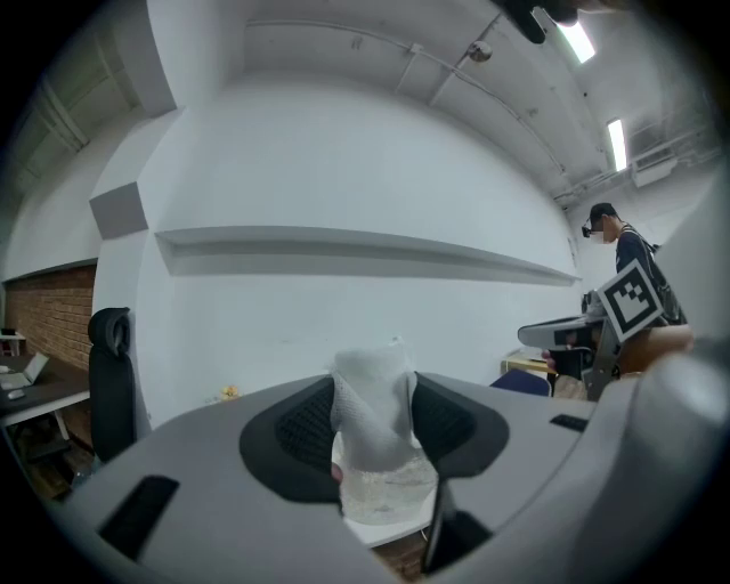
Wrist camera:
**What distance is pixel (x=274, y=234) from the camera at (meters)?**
Around 0.631 meters

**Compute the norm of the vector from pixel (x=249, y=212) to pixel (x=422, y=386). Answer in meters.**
Around 0.742 meters

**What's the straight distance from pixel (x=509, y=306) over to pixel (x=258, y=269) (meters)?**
Around 1.698 meters

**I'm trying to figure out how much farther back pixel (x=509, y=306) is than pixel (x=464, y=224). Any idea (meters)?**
Around 0.282 meters

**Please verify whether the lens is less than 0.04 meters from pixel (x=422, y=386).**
No

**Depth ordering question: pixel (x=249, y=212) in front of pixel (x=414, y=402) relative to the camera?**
No

